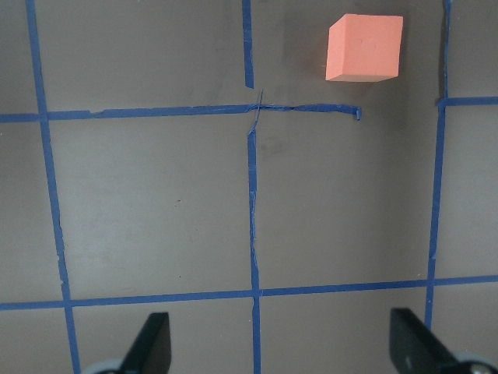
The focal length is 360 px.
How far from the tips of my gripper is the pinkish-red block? 12.3 inches
